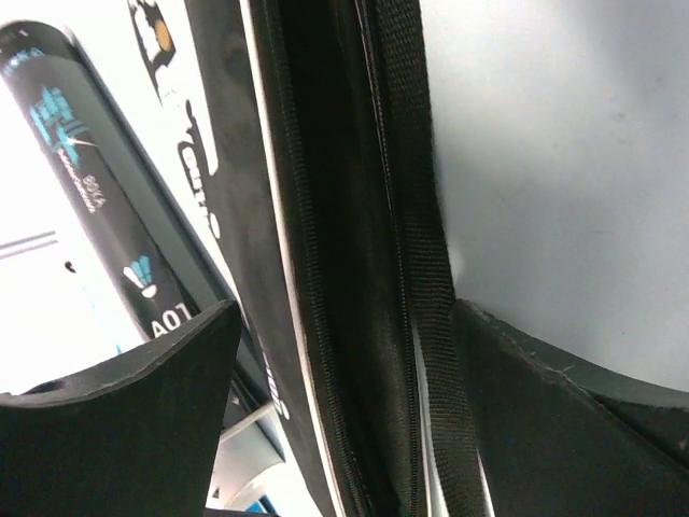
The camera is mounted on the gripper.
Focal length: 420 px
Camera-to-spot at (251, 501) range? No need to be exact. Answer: 36 centimeters.
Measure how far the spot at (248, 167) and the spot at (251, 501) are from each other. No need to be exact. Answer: 33 centimeters.
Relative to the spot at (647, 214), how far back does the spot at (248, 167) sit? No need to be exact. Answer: 6 centimeters.
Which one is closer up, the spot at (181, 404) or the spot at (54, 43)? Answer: The spot at (181, 404).
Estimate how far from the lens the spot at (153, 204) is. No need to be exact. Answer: 32 centimeters.
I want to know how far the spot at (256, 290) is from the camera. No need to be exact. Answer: 18 centimeters.
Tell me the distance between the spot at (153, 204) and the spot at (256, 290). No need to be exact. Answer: 19 centimeters.
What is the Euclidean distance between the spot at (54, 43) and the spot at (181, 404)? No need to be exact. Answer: 41 centimeters.
